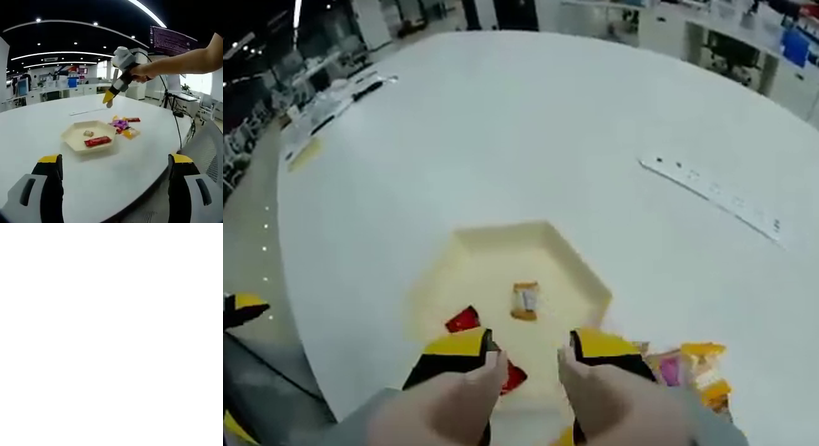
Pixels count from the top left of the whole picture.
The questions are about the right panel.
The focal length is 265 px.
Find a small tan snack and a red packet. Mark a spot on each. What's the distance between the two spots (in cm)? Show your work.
Small tan snack: pixel (523, 299), depth ≈ 26.0 cm
Red packet: pixel (464, 322), depth ≈ 25.1 cm
Difference in the image plane ≈ 6.6 cm
Depth difference = 26.0 − 25.1 = 0.9 cm
Total distance = √(difference in the image plane² + depth difference²) = √(6.6² + 0.9²) = 6.7 cm
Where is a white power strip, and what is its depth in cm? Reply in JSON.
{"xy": [712, 195], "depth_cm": 32.4}
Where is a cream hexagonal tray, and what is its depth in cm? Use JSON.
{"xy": [498, 250], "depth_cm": 31.1}
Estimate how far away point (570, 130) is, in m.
0.45
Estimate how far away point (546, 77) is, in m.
0.61
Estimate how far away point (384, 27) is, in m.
4.33
